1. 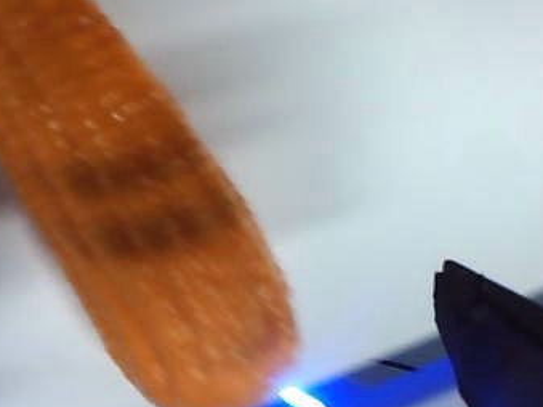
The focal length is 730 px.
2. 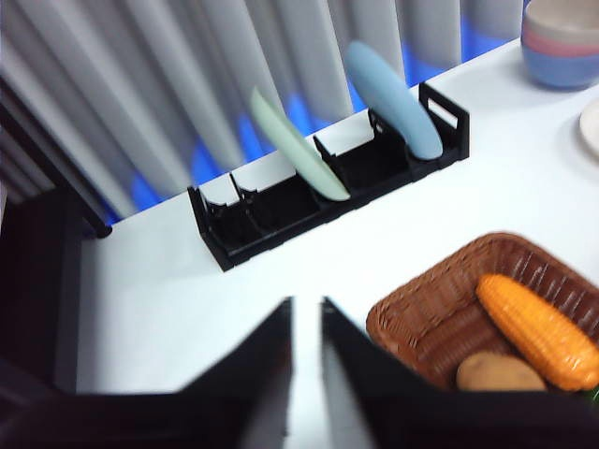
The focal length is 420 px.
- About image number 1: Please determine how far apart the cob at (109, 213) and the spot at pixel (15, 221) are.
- about 55 millimeters
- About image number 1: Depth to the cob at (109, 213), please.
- about 156 millimeters
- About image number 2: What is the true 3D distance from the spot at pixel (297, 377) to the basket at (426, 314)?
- about 157 millimeters
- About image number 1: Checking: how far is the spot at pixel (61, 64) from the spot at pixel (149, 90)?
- about 21 millimeters
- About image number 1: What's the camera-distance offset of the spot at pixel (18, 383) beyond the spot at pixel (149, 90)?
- about 42 millimeters
